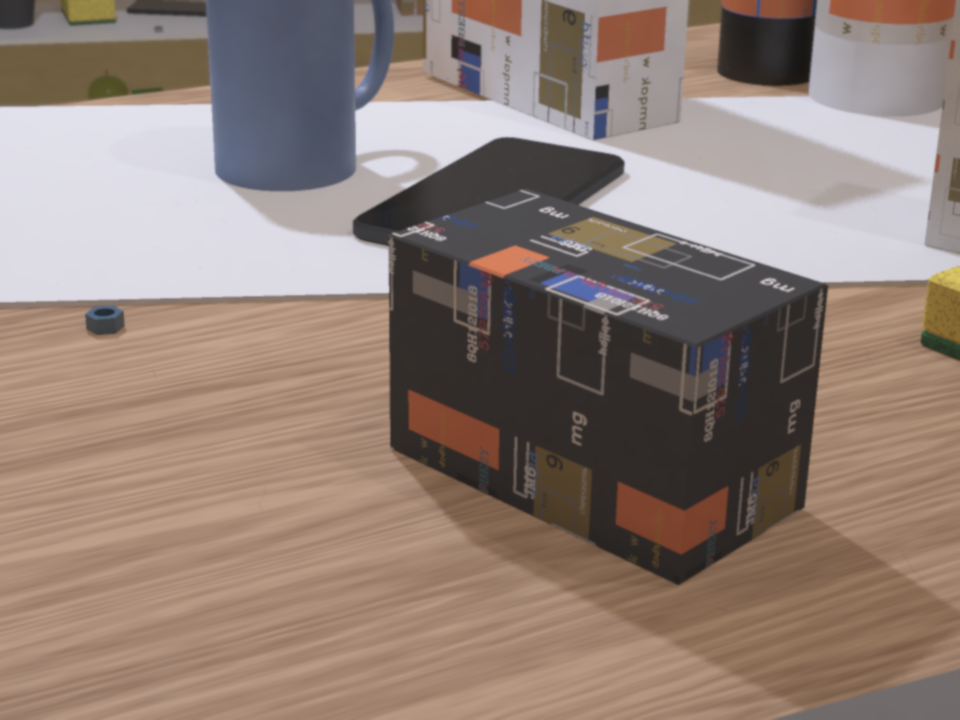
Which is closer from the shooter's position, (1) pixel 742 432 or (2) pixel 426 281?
(1) pixel 742 432

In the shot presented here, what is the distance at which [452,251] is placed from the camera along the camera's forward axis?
538 mm

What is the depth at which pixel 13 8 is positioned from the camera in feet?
8.61

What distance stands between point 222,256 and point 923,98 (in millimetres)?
423

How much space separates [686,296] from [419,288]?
0.09 meters

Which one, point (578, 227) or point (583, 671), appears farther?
point (578, 227)

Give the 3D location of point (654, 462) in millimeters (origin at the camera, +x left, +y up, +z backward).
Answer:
(-51, -30, -499)

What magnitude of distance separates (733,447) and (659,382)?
0.04 m

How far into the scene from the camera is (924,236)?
0.77 m

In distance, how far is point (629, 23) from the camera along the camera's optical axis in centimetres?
88.3

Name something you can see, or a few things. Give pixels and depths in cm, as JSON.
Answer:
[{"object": "nut", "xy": [104, 320], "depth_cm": 66.5}]

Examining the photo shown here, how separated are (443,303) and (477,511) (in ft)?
0.22

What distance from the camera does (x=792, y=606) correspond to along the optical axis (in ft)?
1.64

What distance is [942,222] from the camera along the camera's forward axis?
75.4cm

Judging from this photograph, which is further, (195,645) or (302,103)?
(302,103)

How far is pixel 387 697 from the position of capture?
456 mm

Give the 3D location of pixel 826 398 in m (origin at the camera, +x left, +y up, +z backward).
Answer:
(-0.126, -0.014, -0.626)

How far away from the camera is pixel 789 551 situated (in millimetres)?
527
